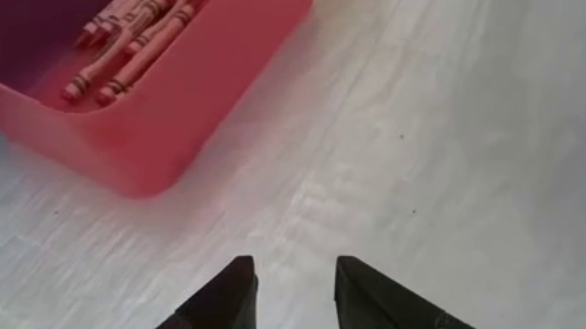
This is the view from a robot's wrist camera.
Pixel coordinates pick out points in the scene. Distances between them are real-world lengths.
Input: Straight-line distance, the point at <508, 273> to the point at <440, 296>? Tell me briefly.
Output: Close to 0.029 m.
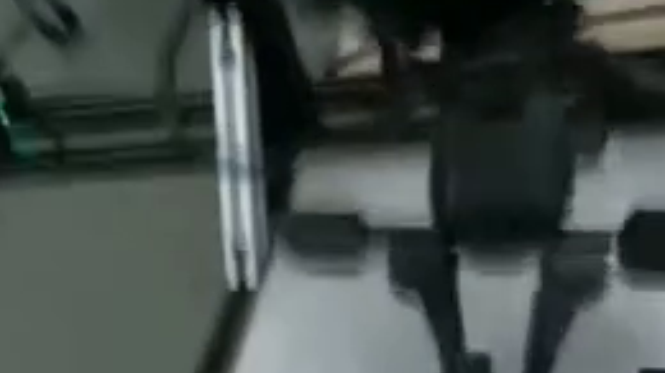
Input: Straight-line distance, the point at <26, 149> to the point at <413, 21>? Tell me briefly.
Output: Close to 0.436 m.
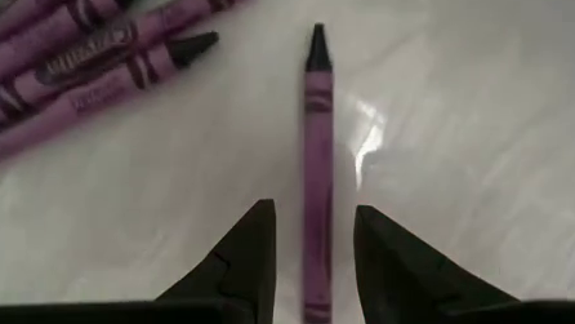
Input: Straight-line distance, the point at <21, 63> to the point at <277, 84>? Tell me briefly.
Output: Close to 0.072 m.
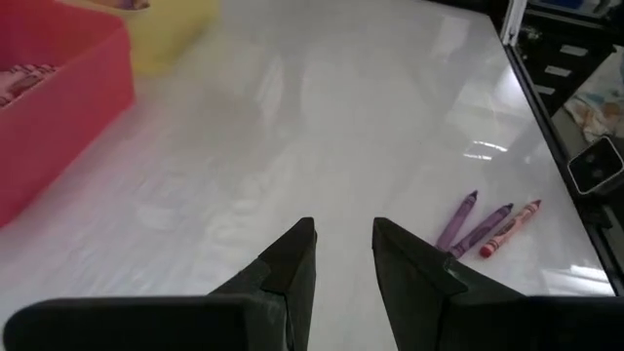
Input: Straight-line distance, the point at <459, 195> to the point at <405, 217>? Tell me briefly.
Output: Close to 0.064 m.
